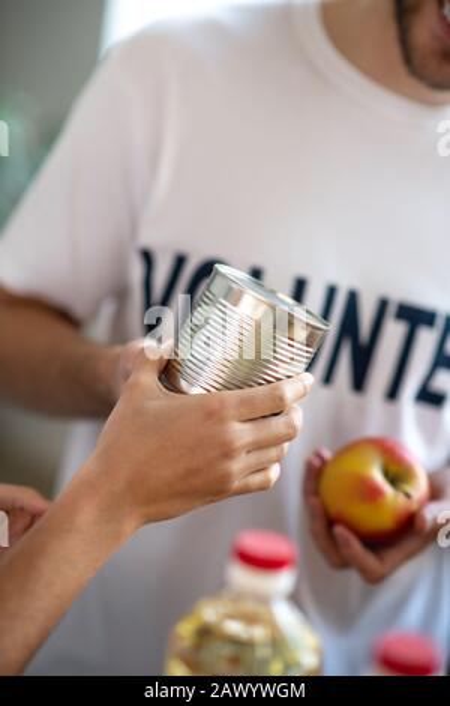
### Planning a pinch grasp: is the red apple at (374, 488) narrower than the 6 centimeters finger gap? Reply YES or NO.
NO

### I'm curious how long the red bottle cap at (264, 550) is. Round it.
roughly 4 centimeters

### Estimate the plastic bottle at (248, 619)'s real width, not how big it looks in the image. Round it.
roughly 9 centimeters

